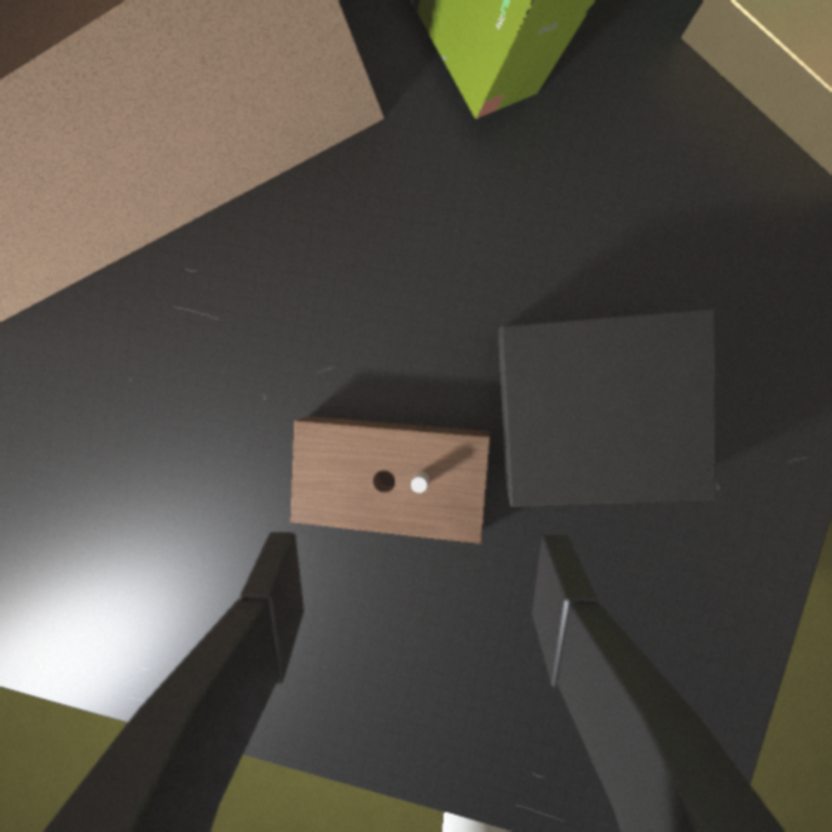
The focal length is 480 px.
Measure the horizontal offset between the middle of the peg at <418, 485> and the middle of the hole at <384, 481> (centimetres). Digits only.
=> 2
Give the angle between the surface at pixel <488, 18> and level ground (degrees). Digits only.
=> 67
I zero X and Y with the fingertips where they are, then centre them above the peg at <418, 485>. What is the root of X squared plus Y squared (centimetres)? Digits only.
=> 2
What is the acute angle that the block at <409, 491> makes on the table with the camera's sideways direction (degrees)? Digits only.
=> 4
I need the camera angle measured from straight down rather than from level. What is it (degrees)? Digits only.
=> 10
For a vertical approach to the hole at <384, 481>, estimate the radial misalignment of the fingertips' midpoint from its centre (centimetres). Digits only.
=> 4
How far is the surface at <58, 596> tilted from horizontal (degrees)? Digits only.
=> 0
